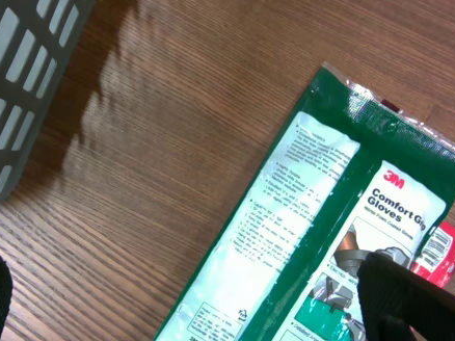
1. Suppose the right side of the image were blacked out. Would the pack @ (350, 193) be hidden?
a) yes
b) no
a
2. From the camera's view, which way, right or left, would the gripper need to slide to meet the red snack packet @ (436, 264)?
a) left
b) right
b
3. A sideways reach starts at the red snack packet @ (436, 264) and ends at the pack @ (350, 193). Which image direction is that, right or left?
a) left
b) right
a
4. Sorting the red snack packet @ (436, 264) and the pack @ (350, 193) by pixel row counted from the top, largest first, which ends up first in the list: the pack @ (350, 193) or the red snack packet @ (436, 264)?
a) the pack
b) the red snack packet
b
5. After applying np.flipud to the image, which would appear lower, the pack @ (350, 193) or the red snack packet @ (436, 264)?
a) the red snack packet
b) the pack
b
